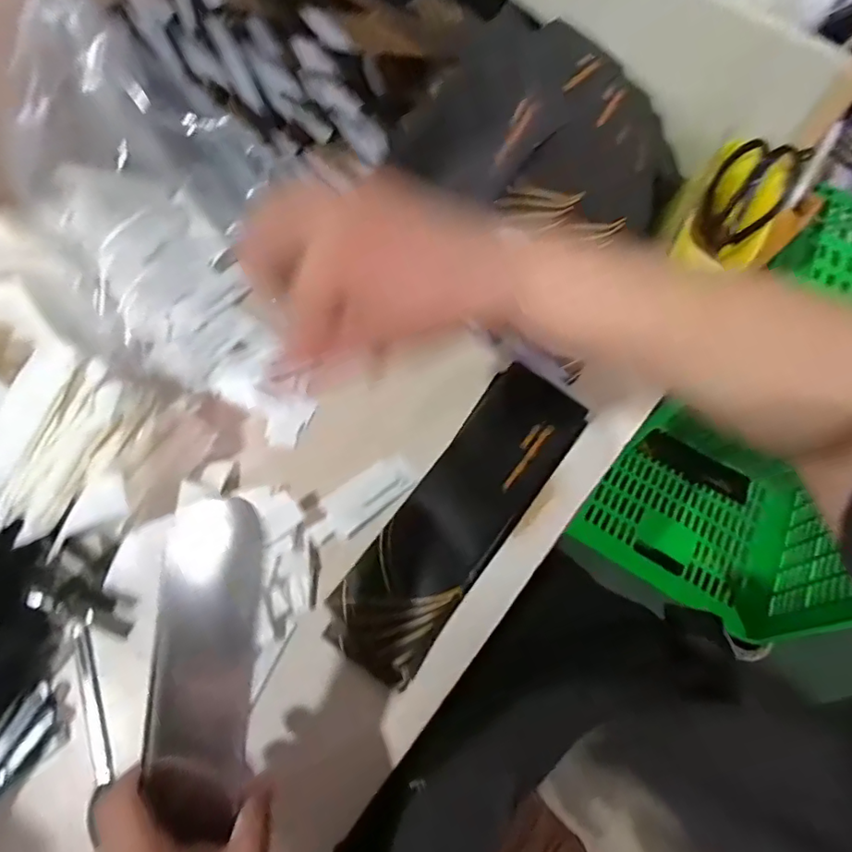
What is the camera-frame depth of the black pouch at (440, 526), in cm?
47.1
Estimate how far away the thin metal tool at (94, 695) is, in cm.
42.5
